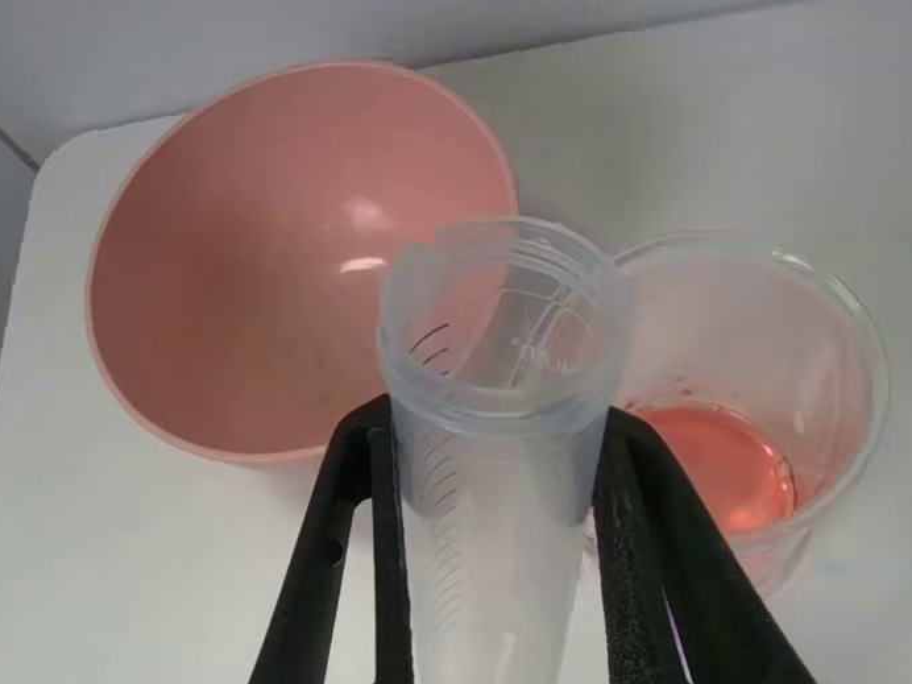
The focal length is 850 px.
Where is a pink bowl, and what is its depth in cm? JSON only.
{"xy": [338, 158], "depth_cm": 32.5}
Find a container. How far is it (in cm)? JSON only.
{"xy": [479, 465], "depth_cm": 11.0}
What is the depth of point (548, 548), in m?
0.123
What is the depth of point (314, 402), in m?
0.331
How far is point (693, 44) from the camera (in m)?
0.352
